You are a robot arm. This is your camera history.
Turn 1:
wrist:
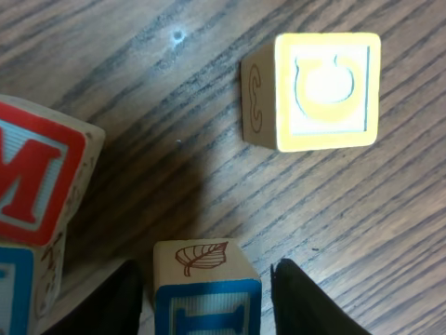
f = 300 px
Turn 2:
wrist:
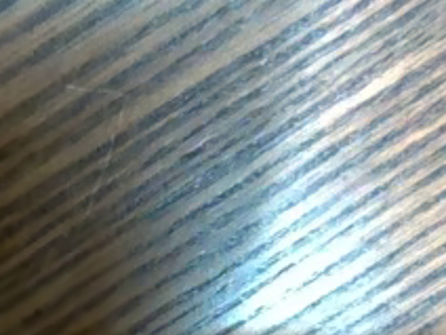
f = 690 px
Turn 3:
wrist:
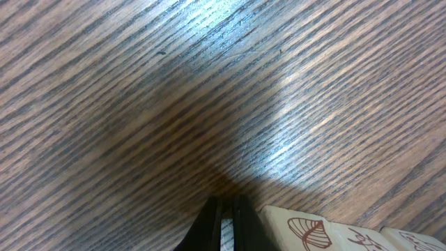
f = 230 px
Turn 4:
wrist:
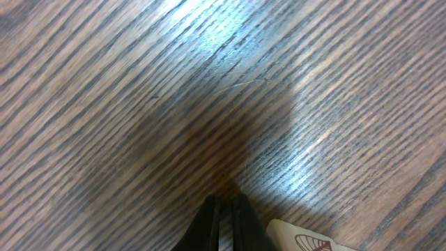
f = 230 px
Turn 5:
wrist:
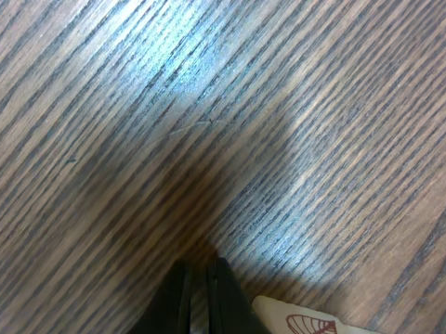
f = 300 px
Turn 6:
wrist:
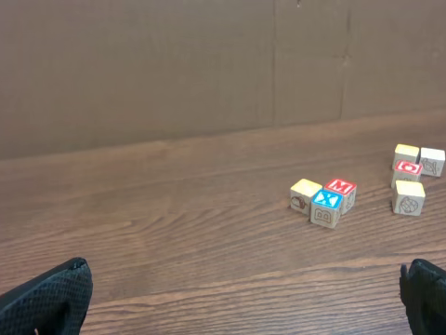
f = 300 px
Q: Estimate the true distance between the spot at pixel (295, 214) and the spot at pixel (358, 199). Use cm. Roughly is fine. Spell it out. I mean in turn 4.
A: three centimetres
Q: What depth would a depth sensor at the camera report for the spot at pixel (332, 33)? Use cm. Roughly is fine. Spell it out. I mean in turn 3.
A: nine centimetres
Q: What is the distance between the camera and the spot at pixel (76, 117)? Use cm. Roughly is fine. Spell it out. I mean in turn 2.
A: eight centimetres
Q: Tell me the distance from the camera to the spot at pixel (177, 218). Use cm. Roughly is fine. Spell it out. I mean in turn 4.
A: ten centimetres
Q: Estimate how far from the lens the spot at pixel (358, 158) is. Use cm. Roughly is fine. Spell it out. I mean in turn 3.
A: ten centimetres
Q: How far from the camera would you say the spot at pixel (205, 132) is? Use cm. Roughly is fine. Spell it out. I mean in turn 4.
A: nine centimetres
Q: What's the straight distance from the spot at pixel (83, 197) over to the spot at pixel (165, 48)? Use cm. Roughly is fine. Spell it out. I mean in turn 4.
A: seven centimetres
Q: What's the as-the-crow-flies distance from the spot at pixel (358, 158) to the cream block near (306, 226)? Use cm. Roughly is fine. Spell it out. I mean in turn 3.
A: four centimetres
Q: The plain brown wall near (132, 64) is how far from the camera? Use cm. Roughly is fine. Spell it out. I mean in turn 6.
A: fifty-seven centimetres
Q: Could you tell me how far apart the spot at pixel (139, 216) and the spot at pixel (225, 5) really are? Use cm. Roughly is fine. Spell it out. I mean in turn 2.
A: three centimetres
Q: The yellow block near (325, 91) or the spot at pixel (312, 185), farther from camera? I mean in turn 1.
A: the spot at pixel (312, 185)
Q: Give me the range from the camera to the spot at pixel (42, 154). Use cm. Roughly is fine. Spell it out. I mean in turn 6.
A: sixty-four centimetres
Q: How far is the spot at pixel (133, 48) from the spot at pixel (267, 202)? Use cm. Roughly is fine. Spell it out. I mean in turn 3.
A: eight centimetres
